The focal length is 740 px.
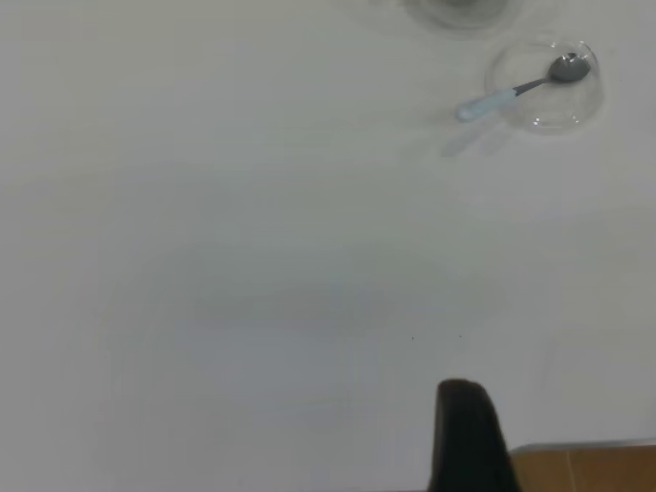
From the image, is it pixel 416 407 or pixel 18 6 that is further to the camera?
pixel 18 6

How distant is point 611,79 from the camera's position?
579 millimetres

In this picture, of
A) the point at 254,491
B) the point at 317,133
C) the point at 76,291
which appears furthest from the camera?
the point at 317,133

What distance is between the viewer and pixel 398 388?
472 mm

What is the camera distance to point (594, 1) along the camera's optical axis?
0.614 meters

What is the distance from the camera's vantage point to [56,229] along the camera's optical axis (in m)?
0.522

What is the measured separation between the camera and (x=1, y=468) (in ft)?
1.484

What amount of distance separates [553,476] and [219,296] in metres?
0.870

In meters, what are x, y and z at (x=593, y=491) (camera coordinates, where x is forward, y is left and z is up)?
(1.166, -0.420, -0.389)

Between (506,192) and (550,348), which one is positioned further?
(506,192)

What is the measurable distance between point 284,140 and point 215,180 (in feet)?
0.198

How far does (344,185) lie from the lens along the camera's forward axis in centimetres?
53.8

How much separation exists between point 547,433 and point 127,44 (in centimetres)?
42.6

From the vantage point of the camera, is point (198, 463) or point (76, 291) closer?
point (198, 463)

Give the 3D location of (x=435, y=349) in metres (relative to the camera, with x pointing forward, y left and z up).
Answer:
(0.484, -0.071, -0.068)

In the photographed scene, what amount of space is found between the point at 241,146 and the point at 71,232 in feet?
0.441

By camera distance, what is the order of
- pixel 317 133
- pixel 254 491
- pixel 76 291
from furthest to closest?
pixel 317 133 → pixel 76 291 → pixel 254 491

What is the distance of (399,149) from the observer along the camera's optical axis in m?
0.552

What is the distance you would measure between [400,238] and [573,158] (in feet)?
0.477

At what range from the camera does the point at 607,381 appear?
47.4cm

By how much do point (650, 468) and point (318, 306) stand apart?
917 millimetres

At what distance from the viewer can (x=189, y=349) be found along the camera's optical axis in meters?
0.484

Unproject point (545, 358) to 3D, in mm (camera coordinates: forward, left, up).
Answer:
(481, -142, -73)
